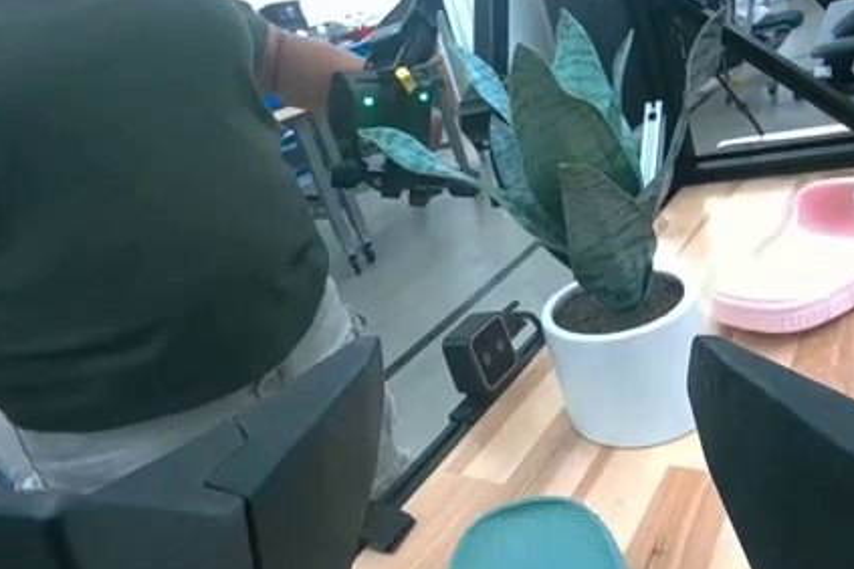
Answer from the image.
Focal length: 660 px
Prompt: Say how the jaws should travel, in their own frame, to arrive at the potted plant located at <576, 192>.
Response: 0.038 m right, 0.032 m down and 0.215 m forward

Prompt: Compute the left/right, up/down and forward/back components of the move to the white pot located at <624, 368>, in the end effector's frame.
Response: 0.070 m right, 0.133 m down and 0.218 m forward

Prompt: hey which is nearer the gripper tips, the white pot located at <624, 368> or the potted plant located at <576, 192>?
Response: the potted plant

